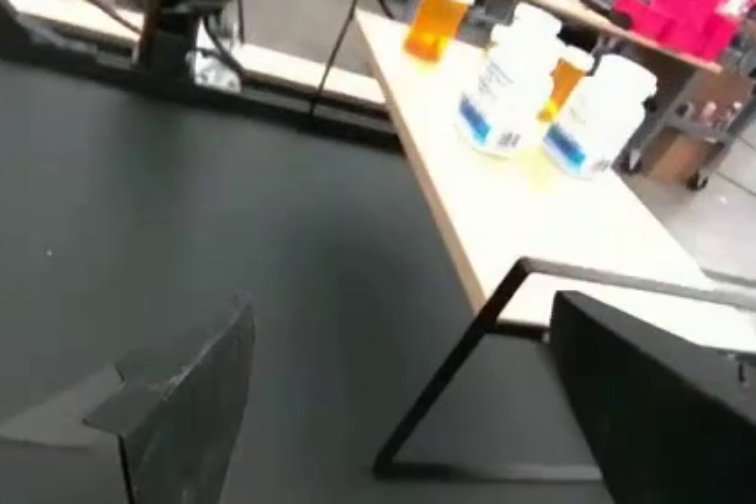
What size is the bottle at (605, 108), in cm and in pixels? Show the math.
Physical span ≈ 9.2 cm
Edges: (564, 170), (636, 64)
Span in pixels = √((636 − 564)² + (170 − 64)²) = 128 px
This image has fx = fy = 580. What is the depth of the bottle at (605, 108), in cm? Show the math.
Depth = focal length × physical span ÷ span in pixels = 580 × 9.2 ÷ 128 = 41.7 cm
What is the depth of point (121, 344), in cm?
35.9
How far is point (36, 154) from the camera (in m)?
0.460
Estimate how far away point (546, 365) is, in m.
0.487
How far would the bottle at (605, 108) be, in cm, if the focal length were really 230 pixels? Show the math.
Depth = focal length × physical span ÷ span in pixels = 230 × 9.2 ÷ 128 = 16.5 cm
